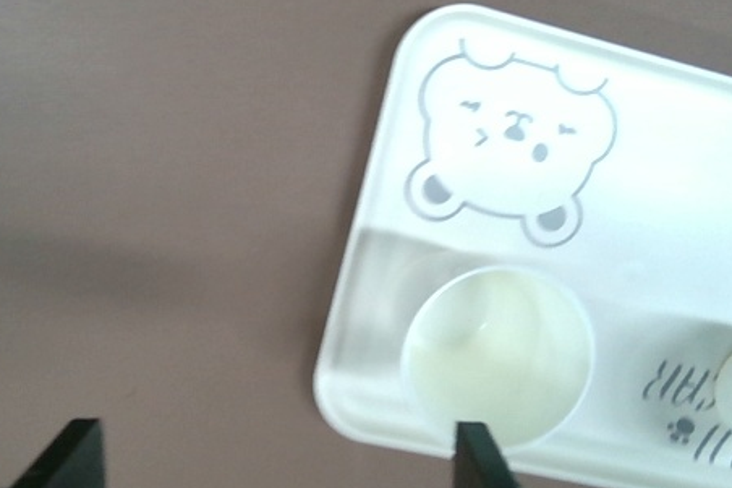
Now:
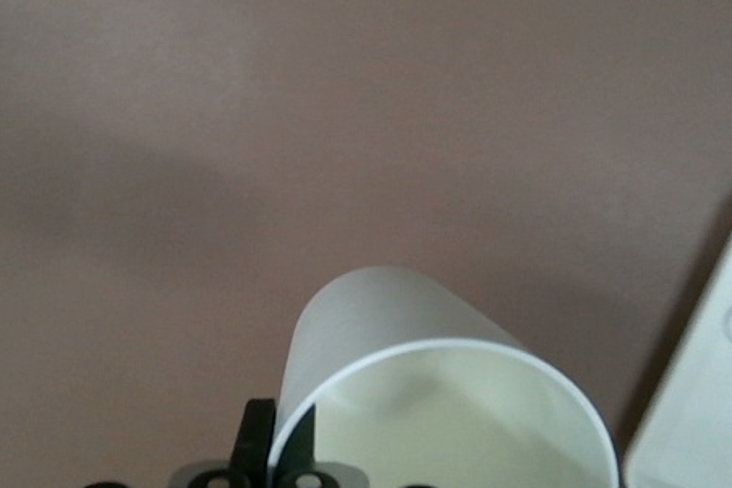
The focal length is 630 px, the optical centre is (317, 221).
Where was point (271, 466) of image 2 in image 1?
on the gripper
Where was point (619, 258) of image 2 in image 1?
[270, 133]
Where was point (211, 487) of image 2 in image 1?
on the gripper
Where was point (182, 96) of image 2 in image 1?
out of view
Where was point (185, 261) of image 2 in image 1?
out of view
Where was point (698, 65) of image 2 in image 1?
out of view
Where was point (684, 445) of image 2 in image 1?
[385, 349]
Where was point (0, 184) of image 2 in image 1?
out of view
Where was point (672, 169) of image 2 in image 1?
[312, 14]
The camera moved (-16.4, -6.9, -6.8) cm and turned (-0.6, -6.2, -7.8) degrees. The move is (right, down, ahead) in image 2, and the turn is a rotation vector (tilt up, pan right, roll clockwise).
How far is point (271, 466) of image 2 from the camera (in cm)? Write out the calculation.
In image 1: it moves with the camera, so can't triangulate
Depth ≈ 13.3 cm
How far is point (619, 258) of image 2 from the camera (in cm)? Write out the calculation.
In image 1: (270, 133)
Lens distortion: small
With the camera's turn undone = (270, 133) rotated by (0.6, 6.2, 7.8) degrees = (351, 125)
Shift in x = 351 - 619 = -268 px
Pixels from centre = 351 - 317 = 34 px
Depth = (focal length · move right - pixels from centre · move ahead) / shift = (630 · (-16.4) - 34 · (-6.8)) / (-268) = (-10332 - (-231.2)) / (-268) = -10100.8 / (-268) = 37.7 cm
